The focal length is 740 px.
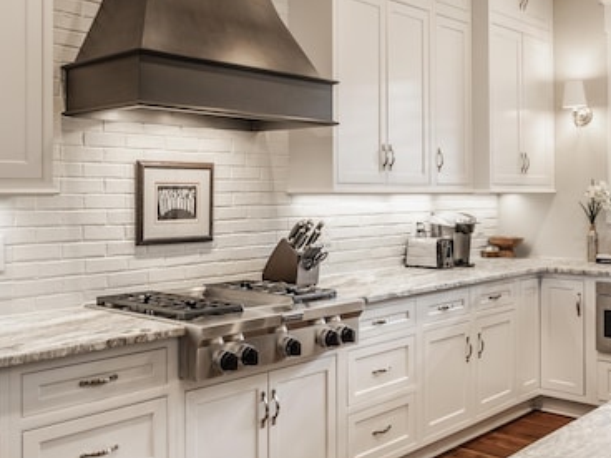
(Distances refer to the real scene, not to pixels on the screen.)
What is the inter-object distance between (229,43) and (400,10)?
1.50 meters

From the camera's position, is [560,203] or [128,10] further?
[560,203]

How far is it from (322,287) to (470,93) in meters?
1.78

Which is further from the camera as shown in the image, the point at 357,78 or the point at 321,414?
the point at 357,78

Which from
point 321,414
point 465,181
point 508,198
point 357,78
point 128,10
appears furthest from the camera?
point 508,198

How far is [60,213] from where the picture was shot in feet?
9.36

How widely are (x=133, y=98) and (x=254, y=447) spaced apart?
1.39 meters

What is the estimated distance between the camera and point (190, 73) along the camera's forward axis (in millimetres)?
2659

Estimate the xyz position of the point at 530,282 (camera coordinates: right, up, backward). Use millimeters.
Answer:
(1374, -328, -4679)

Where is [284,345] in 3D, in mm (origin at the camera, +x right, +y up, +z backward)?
(-81, -443, -2832)

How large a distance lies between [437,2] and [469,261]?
158 cm

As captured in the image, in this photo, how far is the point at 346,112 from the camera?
3714 millimetres

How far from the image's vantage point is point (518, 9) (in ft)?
16.0

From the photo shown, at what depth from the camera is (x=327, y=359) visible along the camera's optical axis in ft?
10.4

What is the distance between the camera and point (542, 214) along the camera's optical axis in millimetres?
5341

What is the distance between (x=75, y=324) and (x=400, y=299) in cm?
162

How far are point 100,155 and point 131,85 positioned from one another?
1.85ft

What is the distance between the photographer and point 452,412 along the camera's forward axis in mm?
4006

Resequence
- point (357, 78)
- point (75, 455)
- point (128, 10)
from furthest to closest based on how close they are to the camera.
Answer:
1. point (357, 78)
2. point (128, 10)
3. point (75, 455)

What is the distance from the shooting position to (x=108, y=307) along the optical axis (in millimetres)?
2850

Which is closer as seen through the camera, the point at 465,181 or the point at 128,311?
the point at 128,311

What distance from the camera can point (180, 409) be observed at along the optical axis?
2568 millimetres

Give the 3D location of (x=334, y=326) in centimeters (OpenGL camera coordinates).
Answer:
(12, -40, -308)
